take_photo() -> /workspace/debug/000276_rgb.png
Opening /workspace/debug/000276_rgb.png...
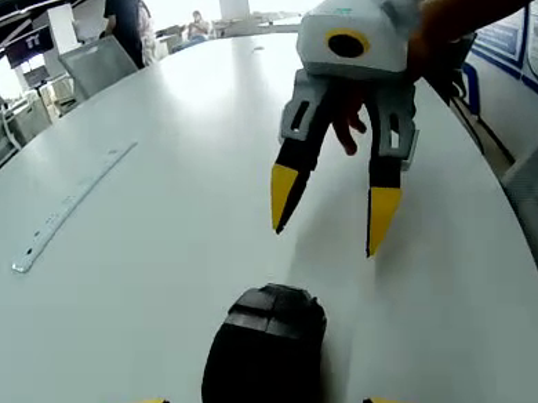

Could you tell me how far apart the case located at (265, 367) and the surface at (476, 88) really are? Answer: About 3.090m.
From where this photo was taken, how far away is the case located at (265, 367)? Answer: About 0.100m.
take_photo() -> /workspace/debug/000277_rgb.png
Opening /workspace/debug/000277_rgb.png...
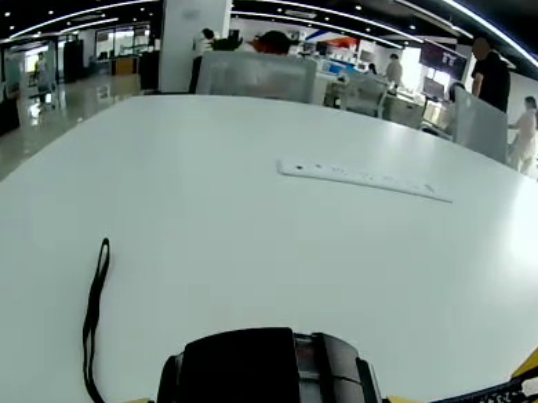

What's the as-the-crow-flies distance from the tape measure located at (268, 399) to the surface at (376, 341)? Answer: About 0.143m.
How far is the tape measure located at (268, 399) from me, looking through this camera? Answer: About 0.060m.
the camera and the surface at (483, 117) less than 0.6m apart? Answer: No.
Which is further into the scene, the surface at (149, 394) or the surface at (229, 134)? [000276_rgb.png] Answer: The surface at (229, 134).
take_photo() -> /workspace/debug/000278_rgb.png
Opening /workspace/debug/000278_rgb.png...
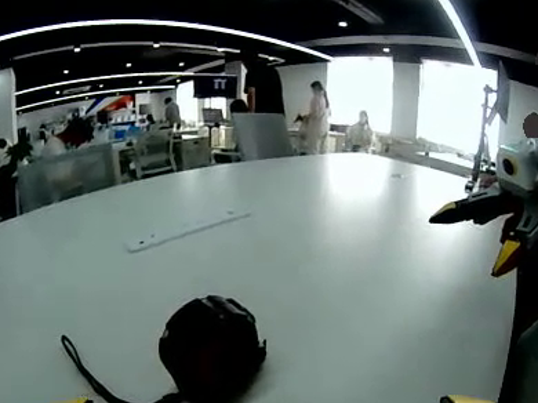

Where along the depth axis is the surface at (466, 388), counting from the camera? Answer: About 0.200m.
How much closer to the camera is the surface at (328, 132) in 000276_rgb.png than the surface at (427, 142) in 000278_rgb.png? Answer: 4.367m.
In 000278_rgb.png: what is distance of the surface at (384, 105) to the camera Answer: About 5.327m.
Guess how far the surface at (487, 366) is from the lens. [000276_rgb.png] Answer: About 0.143m.
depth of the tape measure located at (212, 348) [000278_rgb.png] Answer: About 0.197m.
